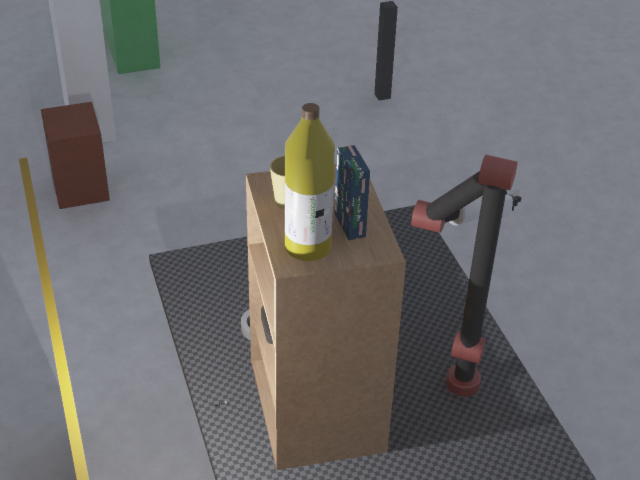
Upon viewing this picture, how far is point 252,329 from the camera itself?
2.479 m

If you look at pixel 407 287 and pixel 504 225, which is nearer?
pixel 407 287

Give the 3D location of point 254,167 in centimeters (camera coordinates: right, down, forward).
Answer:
(-26.1, -28.9, 423.8)

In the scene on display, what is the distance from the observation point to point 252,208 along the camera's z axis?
7.387ft

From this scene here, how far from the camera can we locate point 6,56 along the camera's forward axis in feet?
15.926

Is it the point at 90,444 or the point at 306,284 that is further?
the point at 90,444

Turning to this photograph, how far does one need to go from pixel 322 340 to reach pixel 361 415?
0.259 meters

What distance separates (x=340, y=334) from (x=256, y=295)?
0.382 m

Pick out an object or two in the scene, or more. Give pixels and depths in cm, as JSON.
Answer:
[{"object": "bottle", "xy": [309, 187], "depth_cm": 188.5}]

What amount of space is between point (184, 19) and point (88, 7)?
123.9cm

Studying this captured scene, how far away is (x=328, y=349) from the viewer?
210.4 cm

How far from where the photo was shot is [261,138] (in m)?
4.395

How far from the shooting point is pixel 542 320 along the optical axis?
11.816 feet

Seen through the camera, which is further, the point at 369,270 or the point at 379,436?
the point at 379,436

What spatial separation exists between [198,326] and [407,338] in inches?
20.43

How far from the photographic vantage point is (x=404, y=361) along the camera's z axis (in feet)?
8.429

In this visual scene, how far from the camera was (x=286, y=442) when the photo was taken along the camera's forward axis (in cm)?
225.8

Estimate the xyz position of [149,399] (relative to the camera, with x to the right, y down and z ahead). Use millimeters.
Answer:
(-527, 493, 3293)
